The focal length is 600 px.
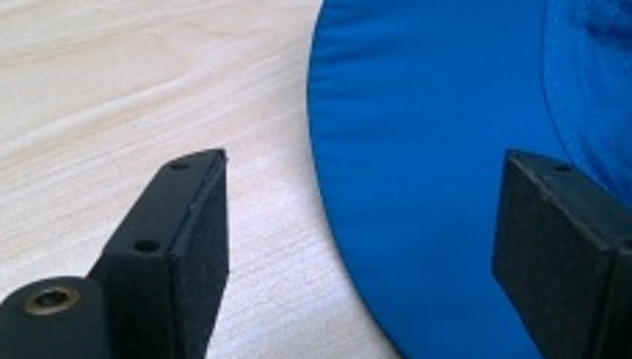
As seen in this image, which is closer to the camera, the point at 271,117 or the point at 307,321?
the point at 307,321

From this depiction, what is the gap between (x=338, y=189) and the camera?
0.158m

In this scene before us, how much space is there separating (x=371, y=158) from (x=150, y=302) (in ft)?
0.314

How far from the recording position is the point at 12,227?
6.42 inches

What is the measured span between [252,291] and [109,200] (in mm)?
50

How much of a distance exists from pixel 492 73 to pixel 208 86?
0.086 meters

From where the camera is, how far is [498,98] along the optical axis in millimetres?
168

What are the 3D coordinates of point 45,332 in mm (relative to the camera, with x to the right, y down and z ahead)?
(-30, 17, 65)

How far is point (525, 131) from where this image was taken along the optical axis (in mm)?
166

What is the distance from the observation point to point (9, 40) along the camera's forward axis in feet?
0.676

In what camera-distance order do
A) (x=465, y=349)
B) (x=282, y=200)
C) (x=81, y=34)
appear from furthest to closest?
(x=81, y=34)
(x=282, y=200)
(x=465, y=349)

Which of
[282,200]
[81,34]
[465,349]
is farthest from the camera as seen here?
[81,34]

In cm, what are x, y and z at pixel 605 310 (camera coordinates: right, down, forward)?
(3.7, 1.7, 7.6)

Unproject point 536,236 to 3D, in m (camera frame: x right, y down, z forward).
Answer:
(0.035, 0.009, 0.094)

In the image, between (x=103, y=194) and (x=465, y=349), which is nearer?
(x=465, y=349)

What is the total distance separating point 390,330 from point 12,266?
9.9 centimetres

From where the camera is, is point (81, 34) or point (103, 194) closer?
point (103, 194)

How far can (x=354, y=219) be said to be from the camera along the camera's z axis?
6.09 inches

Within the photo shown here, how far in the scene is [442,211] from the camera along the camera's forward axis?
15.5 cm

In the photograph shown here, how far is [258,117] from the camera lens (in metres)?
0.182

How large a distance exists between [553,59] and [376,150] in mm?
59

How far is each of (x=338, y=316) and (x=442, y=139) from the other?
5.6cm

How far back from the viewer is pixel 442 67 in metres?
0.168
